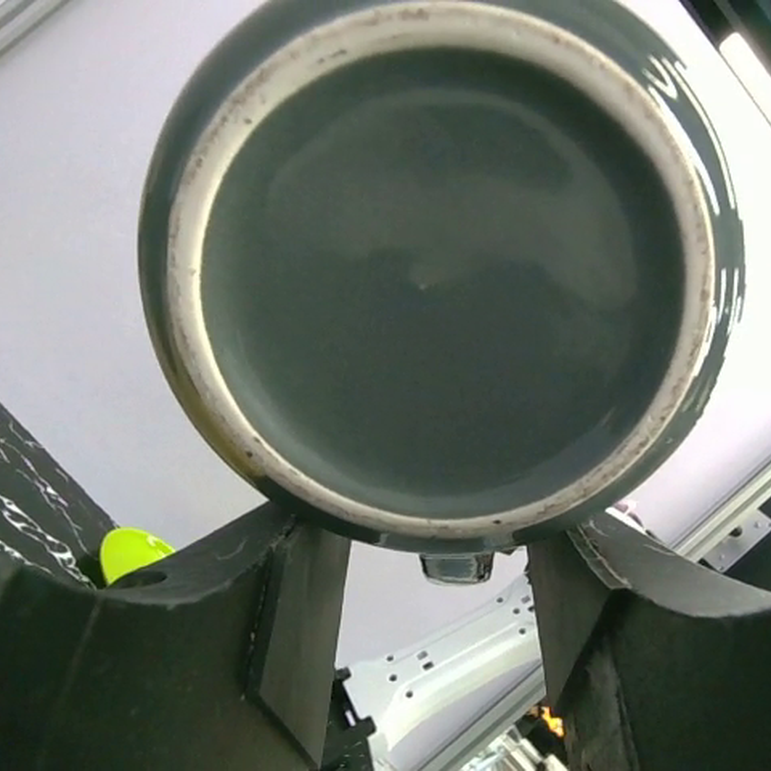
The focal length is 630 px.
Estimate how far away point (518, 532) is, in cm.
9.4
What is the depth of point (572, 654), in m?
0.095
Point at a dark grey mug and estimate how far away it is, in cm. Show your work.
Pixel: (442, 252)
Opposite edges: (142, 277), (742, 277)
Apparent span = 742 − 142 = 600 px
Actual span ≈ 8.4 cm
Depth = focal length × actual span / apparent span = 630 × 8.4 / 600 = 8.8 cm
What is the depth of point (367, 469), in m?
0.097
